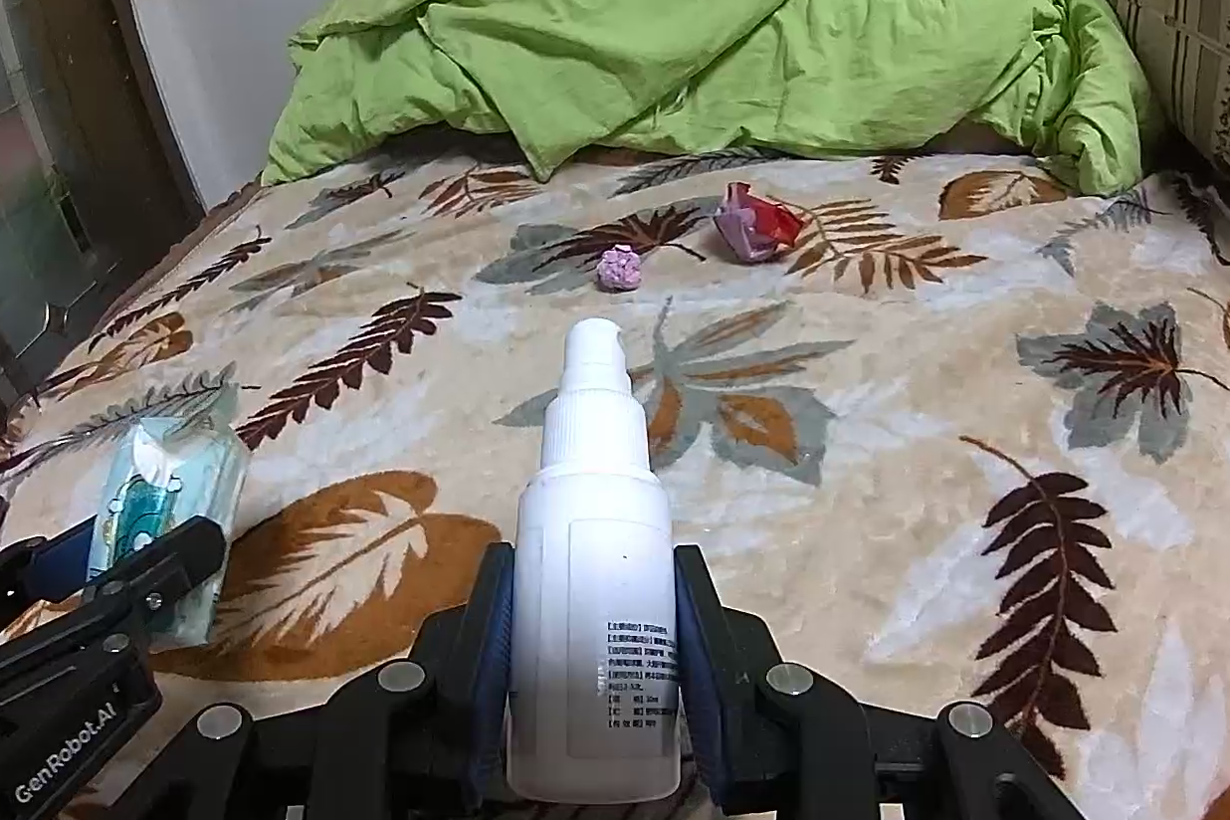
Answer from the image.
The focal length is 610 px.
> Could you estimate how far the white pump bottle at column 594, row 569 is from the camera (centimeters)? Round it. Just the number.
10
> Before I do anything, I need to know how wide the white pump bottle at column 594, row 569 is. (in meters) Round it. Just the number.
0.03
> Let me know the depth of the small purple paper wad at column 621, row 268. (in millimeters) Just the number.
368
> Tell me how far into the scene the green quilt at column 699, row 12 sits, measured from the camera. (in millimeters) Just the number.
507
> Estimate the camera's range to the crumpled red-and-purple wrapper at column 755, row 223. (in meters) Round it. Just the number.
0.35
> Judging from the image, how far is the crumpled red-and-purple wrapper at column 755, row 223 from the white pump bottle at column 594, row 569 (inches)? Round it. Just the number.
12
